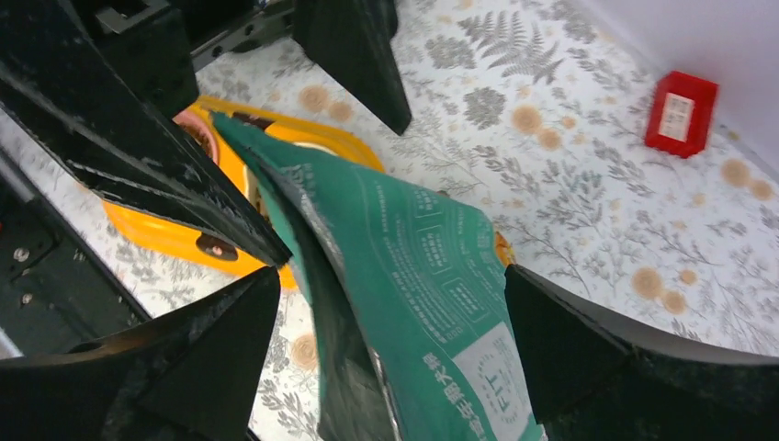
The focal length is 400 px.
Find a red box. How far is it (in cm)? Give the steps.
Pixel: (679, 112)
Edges: (671, 153), (691, 75)
Size in pixels = √((691 − 671)² + (153 − 75)²) = 81 px
Real size ≈ 10.8 cm
Depth = focal length × real size ÷ size in pixels = 400 × 10.8 ÷ 81 = 53.3 cm
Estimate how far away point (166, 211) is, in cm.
15.0
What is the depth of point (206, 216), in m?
0.143
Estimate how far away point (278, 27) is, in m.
0.515
